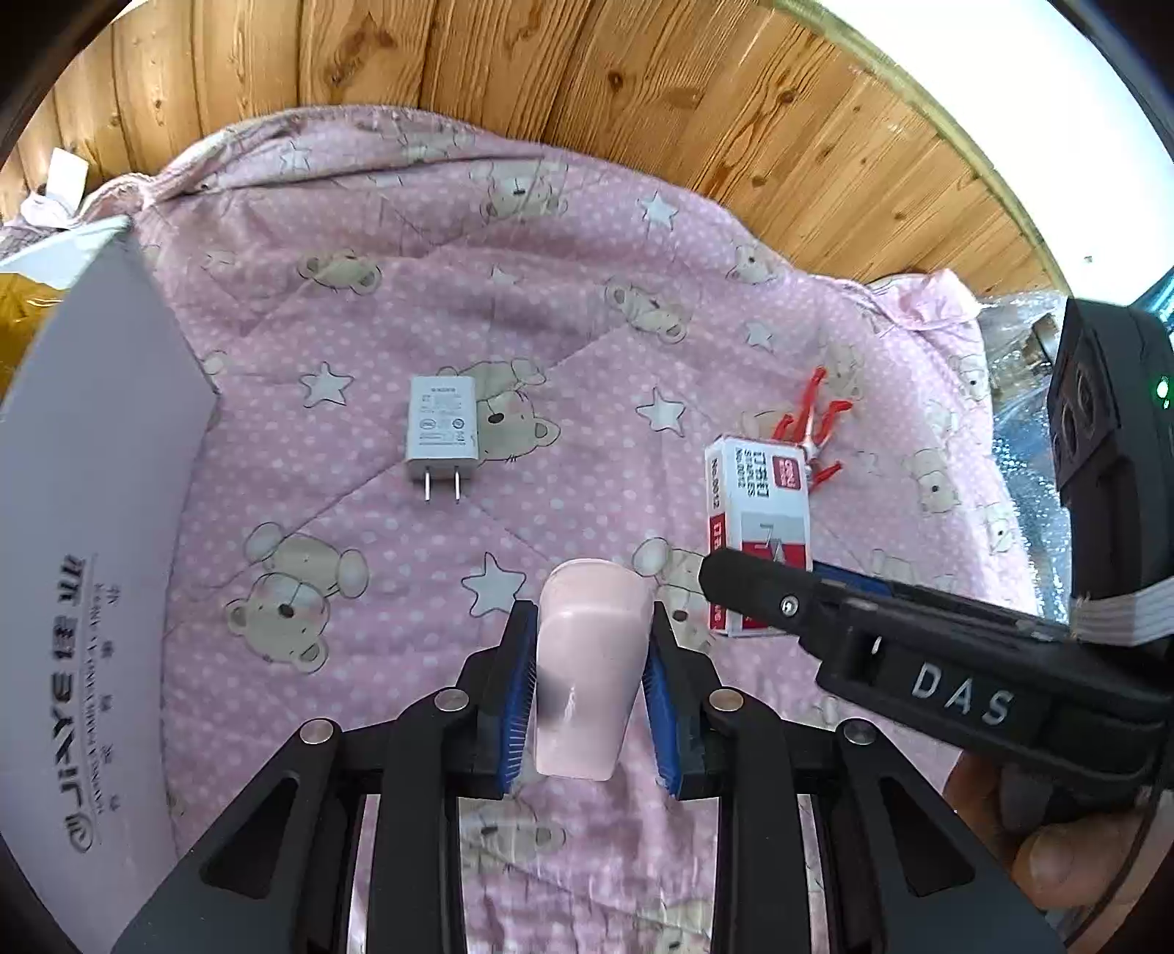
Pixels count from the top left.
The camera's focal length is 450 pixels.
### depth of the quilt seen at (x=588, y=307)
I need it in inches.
Approx. 9.4 in.

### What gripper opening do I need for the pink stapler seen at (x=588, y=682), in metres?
Approx. 0.024 m.

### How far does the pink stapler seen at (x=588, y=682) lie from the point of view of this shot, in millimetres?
Approx. 92 mm.

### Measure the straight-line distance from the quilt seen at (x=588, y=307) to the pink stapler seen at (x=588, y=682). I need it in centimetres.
Approx. 20.9 cm.

